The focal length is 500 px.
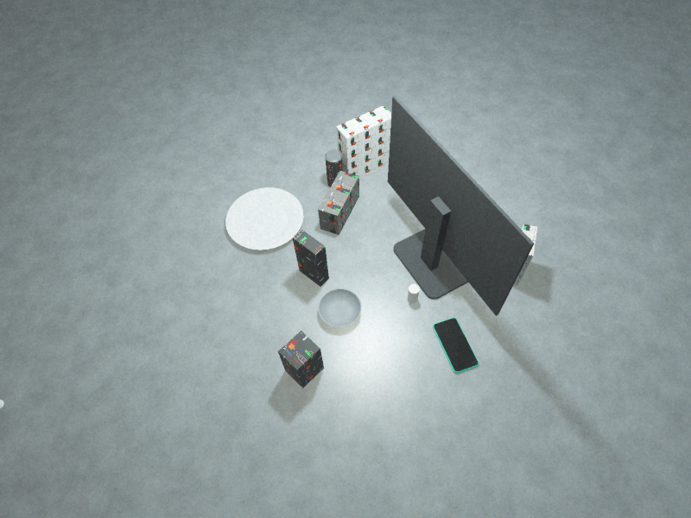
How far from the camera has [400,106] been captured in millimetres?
1257

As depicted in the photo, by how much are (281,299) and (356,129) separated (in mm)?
556

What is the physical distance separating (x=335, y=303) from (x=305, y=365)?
0.865ft

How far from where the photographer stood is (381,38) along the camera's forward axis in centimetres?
210.4

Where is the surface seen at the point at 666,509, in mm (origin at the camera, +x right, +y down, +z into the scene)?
(724, 566, 1132)

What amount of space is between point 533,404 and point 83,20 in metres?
2.393

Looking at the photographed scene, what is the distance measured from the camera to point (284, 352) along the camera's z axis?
4.005 ft

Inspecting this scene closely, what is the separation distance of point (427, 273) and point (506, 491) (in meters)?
0.601

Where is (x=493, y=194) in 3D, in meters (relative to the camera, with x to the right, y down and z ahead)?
(0.483, -0.210, 1.636)

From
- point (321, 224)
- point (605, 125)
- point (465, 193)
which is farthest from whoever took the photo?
point (605, 125)

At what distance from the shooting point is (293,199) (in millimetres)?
1626

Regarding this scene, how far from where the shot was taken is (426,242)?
1.413 meters

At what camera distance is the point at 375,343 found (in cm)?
137.0

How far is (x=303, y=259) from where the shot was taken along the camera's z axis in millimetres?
1410

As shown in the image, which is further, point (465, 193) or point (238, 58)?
point (238, 58)

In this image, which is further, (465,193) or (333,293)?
(333,293)

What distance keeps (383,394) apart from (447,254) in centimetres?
41.6

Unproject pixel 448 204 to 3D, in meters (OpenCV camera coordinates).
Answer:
(0.258, -0.137, 1.254)

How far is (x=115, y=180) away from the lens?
5.651ft

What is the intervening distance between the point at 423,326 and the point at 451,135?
2.480ft

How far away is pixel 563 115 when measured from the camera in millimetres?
1823

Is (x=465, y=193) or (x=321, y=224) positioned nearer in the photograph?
(x=465, y=193)

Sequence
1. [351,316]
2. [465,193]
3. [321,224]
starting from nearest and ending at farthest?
[465,193] → [351,316] → [321,224]
